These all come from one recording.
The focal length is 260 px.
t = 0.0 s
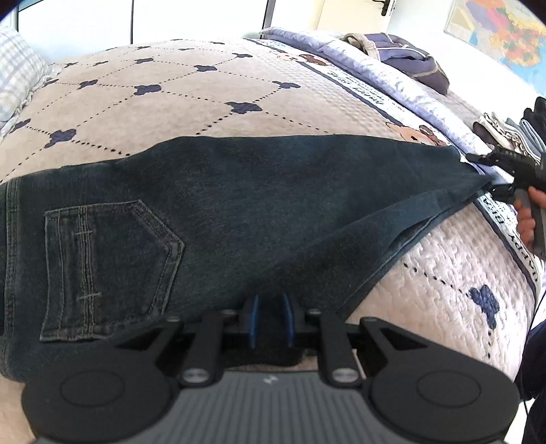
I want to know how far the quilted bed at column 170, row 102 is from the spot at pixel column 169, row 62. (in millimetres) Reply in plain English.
roughly 320 mm
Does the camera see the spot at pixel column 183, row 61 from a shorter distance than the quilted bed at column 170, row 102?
no
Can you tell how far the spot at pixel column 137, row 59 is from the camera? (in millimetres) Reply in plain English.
Somewhere near 550 mm.
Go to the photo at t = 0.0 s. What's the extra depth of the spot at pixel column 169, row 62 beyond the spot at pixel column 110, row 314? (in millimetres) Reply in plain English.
402 mm more distance.
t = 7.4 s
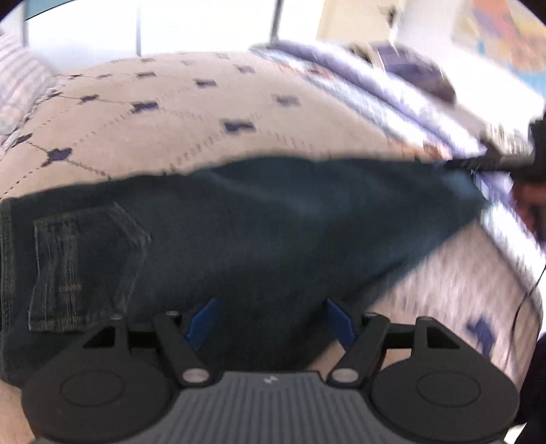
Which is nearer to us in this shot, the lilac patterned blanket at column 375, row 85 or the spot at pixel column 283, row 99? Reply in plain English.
That would be the spot at pixel column 283, row 99.
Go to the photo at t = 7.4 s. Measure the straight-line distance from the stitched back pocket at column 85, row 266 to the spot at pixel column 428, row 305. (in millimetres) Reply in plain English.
approx 312 mm
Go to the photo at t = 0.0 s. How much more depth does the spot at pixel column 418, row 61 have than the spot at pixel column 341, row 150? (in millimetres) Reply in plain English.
By about 360 mm.
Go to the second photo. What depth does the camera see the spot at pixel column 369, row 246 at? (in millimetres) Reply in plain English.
About 235 mm.
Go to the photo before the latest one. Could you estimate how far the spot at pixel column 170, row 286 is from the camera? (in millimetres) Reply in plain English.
Somewhere near 157 mm.
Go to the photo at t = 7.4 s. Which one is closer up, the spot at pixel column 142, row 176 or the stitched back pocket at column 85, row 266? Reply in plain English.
The stitched back pocket at column 85, row 266, by the look of it.
